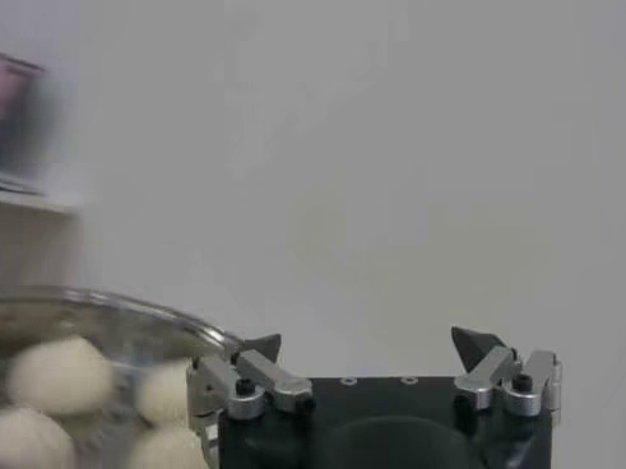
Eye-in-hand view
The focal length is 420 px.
Q1. Relative to the camera, is point (441, 134) nearer than point (566, 135)? Return a boolean.
A1. False

Q2. Give the depth of point (333, 139) relative to the camera.
A2. Estimated at 67.9 centimetres.

Q3. What depth would a depth sensor at the camera report for point (8, 261)?
A3. Depth: 103.4 centimetres.

Q4. Which is the closer of the two, point (107, 261) or point (413, 266)?
A4. The closer one is point (413, 266).

Q5. If you stretched a string from point (413, 266) straight to point (8, 261), how long would it be?
A5. I'd say 96.1 centimetres.

Q6. Range to point (565, 142)?
A6. 51.4 centimetres from the camera.

